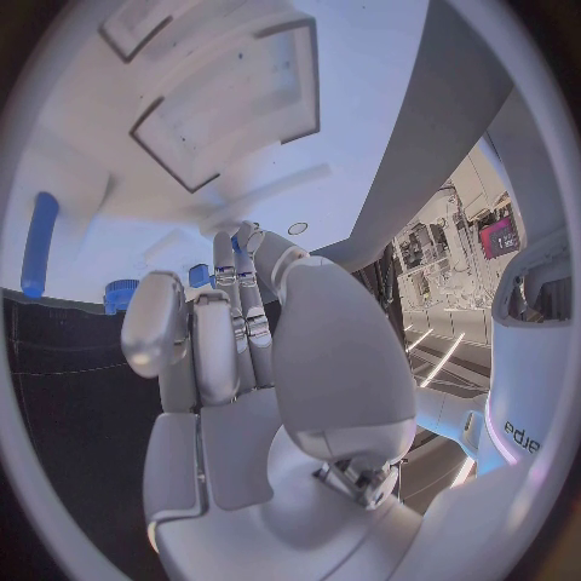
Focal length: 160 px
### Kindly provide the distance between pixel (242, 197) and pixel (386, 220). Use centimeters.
approx 24.0 centimeters

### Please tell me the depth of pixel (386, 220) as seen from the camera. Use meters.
Pixel (386, 220) sits about 0.233 meters away.

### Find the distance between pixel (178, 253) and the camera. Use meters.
It's 0.139 meters away.

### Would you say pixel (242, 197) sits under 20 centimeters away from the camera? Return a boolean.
true

